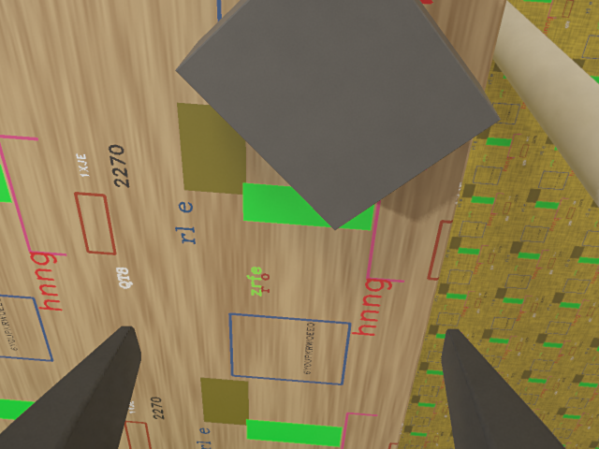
| the box at 340,94 camera depth (centimetres) | 30 |
| closer to viewer the surface at 123,114 vs the surface at 411,55 | surface at 411,55 |
| camera depth of the surface at 537,240 (centimetres) | 150 |
| the surface at 0,75 camera depth (centimetres) | 37 |
| lens-to-surface at 552,378 distance (centimetres) | 180 |
